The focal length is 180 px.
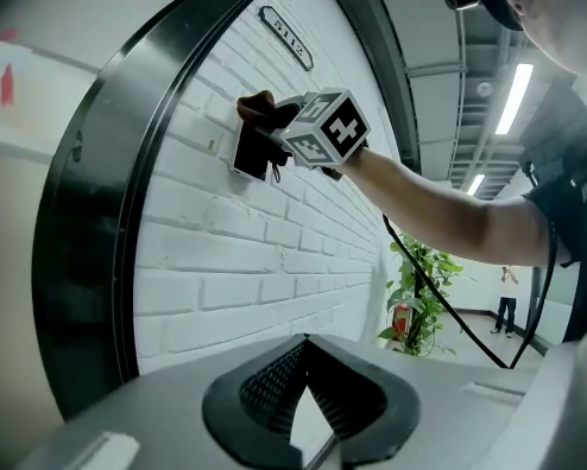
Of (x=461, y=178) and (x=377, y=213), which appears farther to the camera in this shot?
(x=461, y=178)

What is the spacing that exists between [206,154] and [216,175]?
3.8 centimetres

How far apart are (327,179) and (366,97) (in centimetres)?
113.3

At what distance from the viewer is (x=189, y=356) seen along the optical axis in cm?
23.7

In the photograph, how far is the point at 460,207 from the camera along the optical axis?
0.664 ft

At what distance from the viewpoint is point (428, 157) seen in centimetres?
251.0

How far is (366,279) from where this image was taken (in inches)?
40.58

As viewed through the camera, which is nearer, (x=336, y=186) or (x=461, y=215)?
(x=461, y=215)

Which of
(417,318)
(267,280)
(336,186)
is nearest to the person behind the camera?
(267,280)

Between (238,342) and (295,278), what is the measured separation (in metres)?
0.21

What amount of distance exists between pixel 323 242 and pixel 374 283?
2.814 ft

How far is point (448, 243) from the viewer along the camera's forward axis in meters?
0.23

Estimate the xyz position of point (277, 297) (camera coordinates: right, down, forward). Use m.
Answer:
(-0.039, 0.148, 0.409)

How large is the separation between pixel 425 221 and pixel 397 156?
2.48 metres

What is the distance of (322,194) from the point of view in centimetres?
57.8

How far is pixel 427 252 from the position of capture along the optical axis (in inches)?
48.50

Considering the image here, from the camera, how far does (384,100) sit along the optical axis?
2.00 meters

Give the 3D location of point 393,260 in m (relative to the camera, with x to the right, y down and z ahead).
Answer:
(1.119, 0.275, 1.810)

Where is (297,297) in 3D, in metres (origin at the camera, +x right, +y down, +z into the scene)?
(0.010, 0.172, 0.474)

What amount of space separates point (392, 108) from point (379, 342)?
3.04 metres

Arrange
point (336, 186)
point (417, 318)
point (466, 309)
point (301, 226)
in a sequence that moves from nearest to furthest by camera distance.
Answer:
1. point (301, 226)
2. point (336, 186)
3. point (417, 318)
4. point (466, 309)

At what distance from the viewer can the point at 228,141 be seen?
308 mm

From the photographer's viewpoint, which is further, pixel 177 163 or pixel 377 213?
pixel 377 213
